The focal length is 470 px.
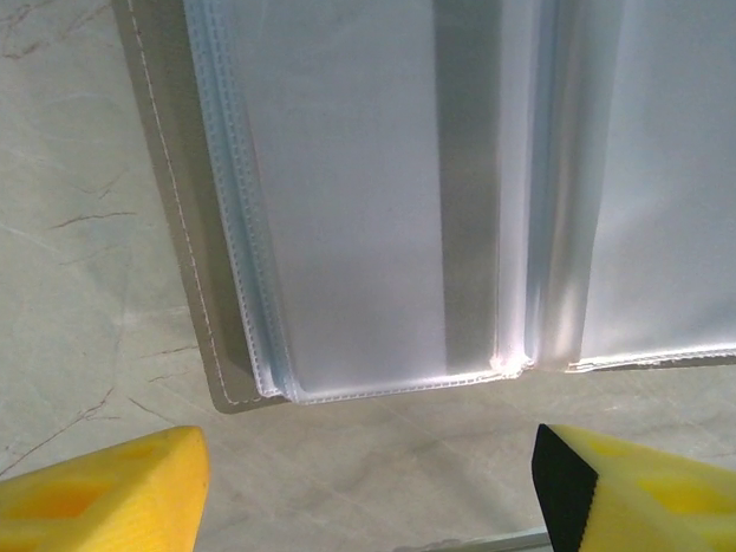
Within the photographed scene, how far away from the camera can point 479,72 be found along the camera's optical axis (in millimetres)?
99

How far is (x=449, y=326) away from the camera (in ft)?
0.357

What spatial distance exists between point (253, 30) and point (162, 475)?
8.4 centimetres

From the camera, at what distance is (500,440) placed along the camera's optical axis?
14.1 cm

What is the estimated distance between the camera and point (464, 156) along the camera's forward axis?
104 mm

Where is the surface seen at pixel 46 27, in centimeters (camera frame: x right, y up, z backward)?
(-6.3, 4.9, -9.0)

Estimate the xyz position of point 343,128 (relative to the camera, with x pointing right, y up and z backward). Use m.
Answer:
(-0.005, 0.032, -0.100)

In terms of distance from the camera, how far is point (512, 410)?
0.447ft

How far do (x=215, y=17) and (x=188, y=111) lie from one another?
19 millimetres

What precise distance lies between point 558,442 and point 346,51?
86 mm

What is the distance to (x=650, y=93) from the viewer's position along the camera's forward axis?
0.103 meters

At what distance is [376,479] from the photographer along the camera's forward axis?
5.64 inches

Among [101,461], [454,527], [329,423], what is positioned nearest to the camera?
[101,461]

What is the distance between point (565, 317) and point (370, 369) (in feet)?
0.170

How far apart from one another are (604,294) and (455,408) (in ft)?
0.168

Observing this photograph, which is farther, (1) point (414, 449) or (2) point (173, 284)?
(1) point (414, 449)

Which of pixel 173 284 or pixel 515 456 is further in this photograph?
pixel 515 456

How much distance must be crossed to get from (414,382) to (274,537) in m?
0.081

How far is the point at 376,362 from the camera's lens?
0.363 feet

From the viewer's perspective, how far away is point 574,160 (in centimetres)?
10.8

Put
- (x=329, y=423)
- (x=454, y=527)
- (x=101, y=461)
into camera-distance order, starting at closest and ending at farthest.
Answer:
(x=101, y=461) < (x=329, y=423) < (x=454, y=527)

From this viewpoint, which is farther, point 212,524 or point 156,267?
point 212,524

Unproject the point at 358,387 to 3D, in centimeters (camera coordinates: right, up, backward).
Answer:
(-0.2, -2.7, -11.4)
